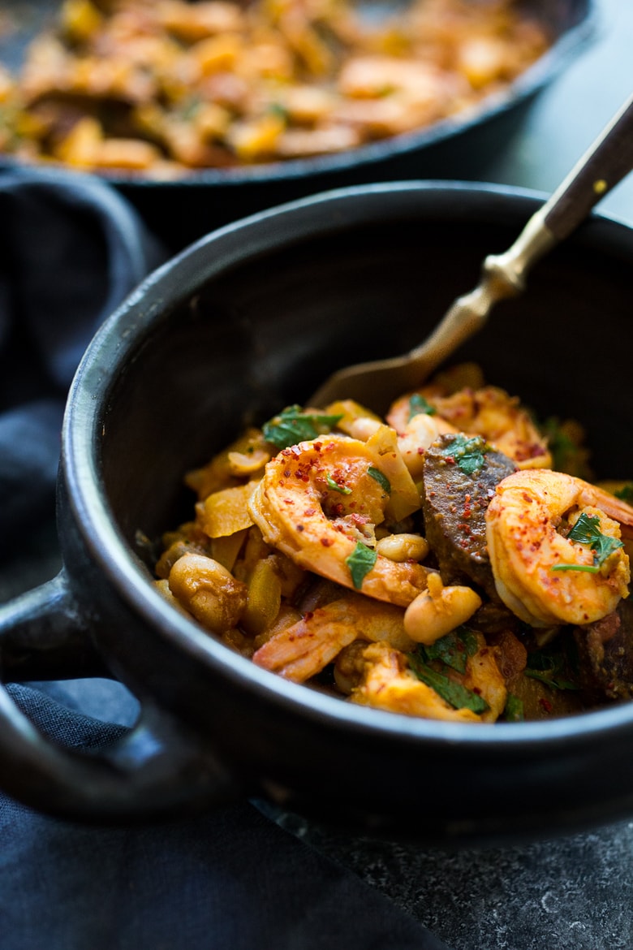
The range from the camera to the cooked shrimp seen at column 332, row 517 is 38 cm.
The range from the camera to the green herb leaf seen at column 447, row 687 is 36 cm.
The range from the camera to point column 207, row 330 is 42 cm.
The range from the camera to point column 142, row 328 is 39 cm.
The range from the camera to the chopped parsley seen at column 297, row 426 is 41 cm.
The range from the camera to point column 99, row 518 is 34 cm.
